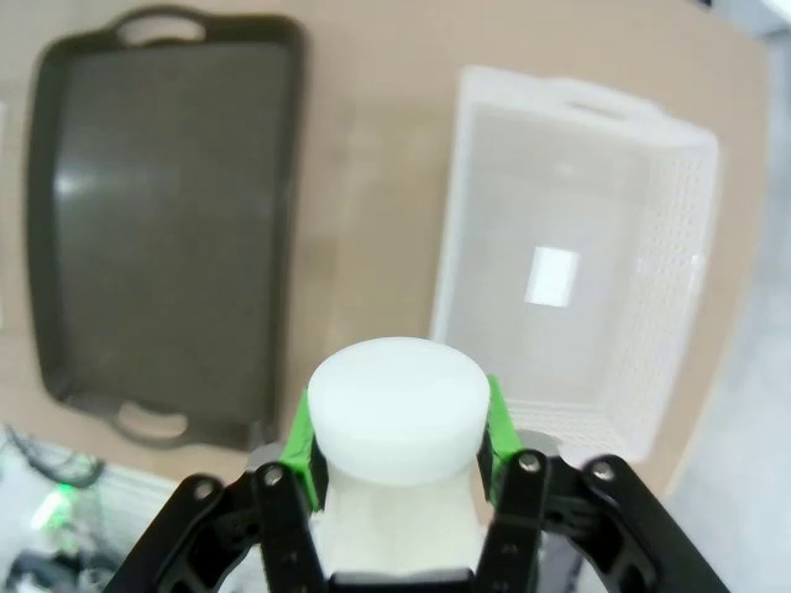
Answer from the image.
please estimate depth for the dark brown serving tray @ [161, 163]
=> 0.342m
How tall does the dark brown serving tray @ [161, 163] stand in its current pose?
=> 0.021m
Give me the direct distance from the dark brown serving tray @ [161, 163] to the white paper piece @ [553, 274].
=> 0.362m
